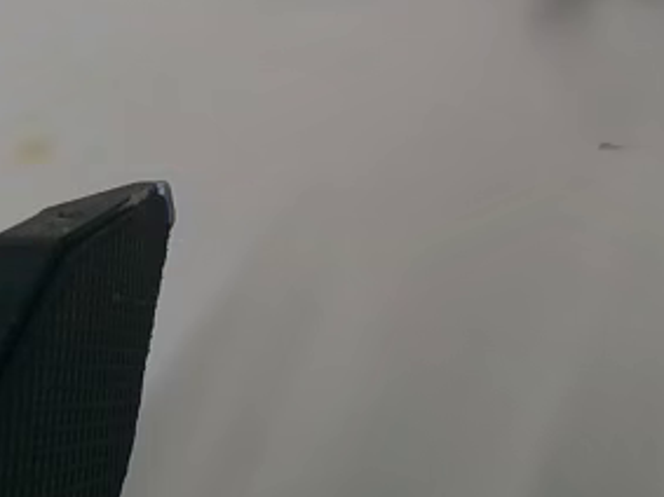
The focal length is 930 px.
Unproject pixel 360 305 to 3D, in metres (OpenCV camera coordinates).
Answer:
(0.006, 0.012, 0.200)

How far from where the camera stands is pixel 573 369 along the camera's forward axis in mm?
190

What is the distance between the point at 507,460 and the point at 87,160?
0.390ft

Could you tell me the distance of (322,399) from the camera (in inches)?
7.36

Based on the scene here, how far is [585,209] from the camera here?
21.7cm

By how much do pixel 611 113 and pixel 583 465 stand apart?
0.10 m

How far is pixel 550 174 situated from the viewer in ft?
0.73

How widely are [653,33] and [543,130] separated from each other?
2.16 inches

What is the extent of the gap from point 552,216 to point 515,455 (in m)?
0.06

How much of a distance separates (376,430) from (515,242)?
0.06 meters

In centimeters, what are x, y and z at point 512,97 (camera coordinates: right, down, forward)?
(4.8, -4.0, 24.1)

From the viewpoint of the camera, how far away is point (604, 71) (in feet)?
0.81

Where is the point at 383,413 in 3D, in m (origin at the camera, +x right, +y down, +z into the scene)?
(0.010, 0.031, 0.185)

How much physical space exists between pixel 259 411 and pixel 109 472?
0.324 feet

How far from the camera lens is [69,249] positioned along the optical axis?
0.08 meters

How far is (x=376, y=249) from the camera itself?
210 millimetres

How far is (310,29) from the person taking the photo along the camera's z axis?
0.26 metres

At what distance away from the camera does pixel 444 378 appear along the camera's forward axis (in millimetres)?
190
